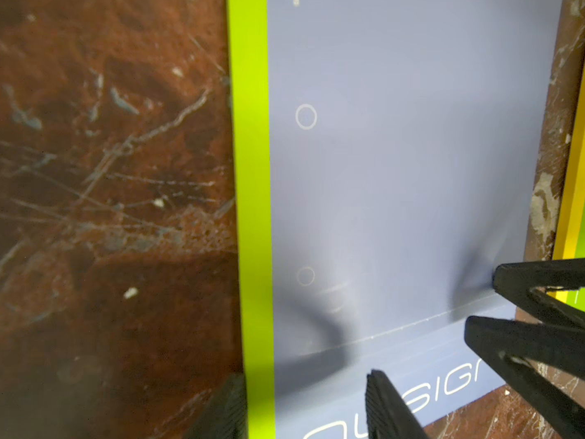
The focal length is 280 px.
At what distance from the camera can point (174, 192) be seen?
0.269 feet

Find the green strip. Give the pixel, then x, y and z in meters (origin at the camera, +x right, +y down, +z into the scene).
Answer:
[253,197], at (-0.012, -0.006, 0.087)

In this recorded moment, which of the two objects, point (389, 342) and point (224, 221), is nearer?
point (224, 221)

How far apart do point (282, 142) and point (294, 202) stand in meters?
0.018

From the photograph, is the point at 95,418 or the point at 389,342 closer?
the point at 95,418

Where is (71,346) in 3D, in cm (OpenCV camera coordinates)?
(-6.0, 3.3, 7.8)

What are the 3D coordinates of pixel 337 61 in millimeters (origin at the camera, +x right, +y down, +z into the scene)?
(15, -47, 90)

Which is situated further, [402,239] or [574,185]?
[574,185]

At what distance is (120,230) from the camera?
0.257 ft

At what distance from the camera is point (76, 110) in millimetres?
72

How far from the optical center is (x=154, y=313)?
0.084m

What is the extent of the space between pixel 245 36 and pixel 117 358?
0.094m

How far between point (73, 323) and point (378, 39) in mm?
122

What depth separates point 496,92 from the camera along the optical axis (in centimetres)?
11.8

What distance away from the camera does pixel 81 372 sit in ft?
0.261

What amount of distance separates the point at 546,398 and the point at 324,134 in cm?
11.9

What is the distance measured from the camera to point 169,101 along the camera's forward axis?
0.258 ft

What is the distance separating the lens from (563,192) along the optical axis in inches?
5.96
